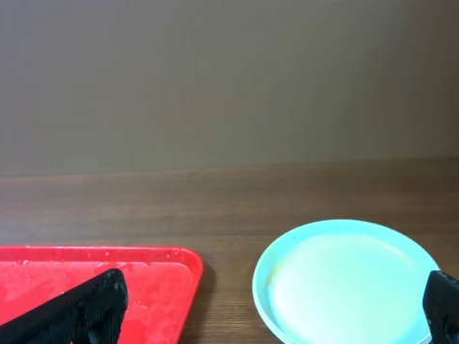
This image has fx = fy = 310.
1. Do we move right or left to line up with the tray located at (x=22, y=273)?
left
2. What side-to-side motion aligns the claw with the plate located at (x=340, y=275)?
right 69 millimeters
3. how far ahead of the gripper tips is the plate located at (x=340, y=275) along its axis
185 millimeters
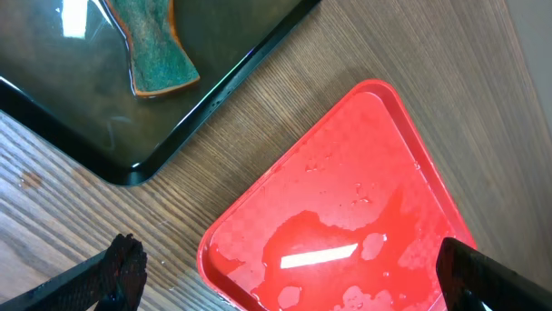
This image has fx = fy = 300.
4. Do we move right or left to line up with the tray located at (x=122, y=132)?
left
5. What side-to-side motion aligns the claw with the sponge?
left 109 millimeters
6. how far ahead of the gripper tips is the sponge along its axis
166 millimeters
